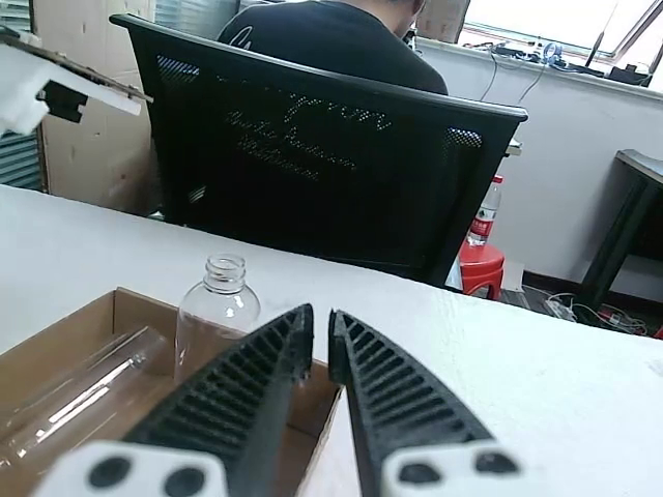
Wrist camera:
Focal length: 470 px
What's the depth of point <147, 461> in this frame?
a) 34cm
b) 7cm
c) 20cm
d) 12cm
b)

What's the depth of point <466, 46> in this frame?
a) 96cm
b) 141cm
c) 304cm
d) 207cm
d)

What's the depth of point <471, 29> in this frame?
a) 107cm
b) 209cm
b)

